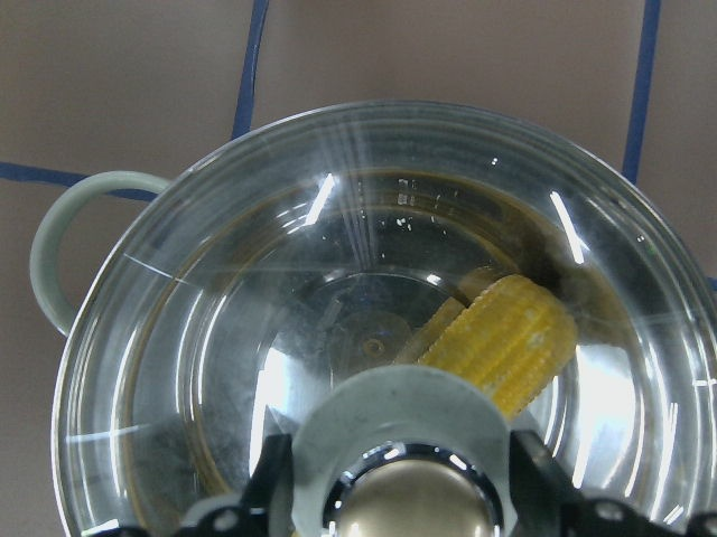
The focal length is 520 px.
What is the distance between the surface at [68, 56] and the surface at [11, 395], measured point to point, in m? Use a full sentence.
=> From the surface at [68, 56] to the surface at [11, 395] it is 0.21m.
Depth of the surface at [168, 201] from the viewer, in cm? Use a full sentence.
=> From the viewpoint of this photo, the surface at [168, 201] is 18cm away.
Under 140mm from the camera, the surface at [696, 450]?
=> No
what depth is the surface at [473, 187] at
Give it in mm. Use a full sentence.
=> Along the camera's viewing axis, the surface at [473, 187] is 199mm out.
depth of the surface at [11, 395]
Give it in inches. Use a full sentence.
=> The surface at [11, 395] sits 12in from the camera.
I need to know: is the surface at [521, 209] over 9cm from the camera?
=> Yes
